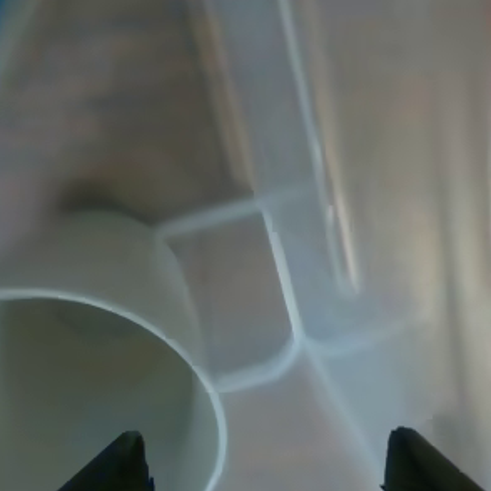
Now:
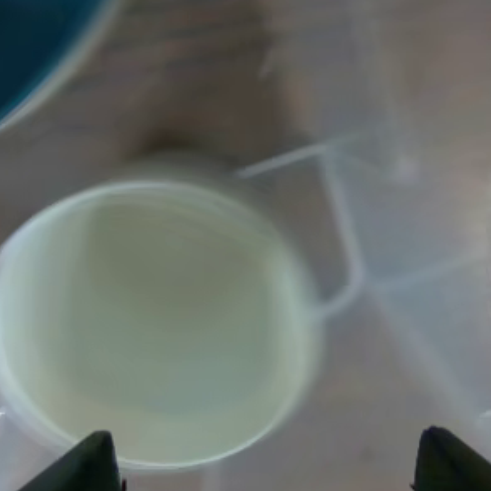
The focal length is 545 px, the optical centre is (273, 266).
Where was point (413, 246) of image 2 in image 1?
[358, 308]
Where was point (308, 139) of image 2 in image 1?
[245, 191]
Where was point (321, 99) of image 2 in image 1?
[263, 149]
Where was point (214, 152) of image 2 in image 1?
[140, 202]
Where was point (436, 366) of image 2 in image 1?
[378, 430]
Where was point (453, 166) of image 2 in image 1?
[405, 226]
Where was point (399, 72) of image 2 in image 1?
[351, 125]
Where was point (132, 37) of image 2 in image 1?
[45, 69]
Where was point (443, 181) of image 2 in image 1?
[393, 241]
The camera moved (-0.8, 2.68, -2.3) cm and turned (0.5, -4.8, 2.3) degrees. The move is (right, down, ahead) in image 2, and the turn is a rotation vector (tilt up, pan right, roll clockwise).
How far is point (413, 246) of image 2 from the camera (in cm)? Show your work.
In image 1: (358, 308)
Lens distortion: small
Without the rotation = (358, 308) rotated by (-0.5, 4.8, -2.3) degrees = (407, 309)
Parallax in y = 309 − 246 = 63 px
Pixels from centre = 309 − 266 = 43 px
Depth = (focal length × move down − pixels from centre × move ahead) ÷ parallax = (545 × 2.68 − 43 × (-2.3)) ÷ 63 = (1460.6 − (-98.9)) ÷ 63 = 1559.5 ÷ 63 = 24.8 cm
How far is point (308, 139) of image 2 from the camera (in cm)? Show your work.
In image 1: (245, 191)
Lens distortion: small
Without the rotation = (245, 191) rotated by (-0.5, 4.8, -2.3) degrees = (288, 196)
Parallax in y = 196 − 139 = 57 px
Pixels from centre = 196 − 266 = -70 px
Depth = (focal length × move down − pixels from centre × move ahead) ÷ parallax = (545 × 2.68 − (-70) × (-2.3)) ÷ 57 = (1460.6 − 161) ÷ 57 = 1299.6 ÷ 57 = 22.8 cm
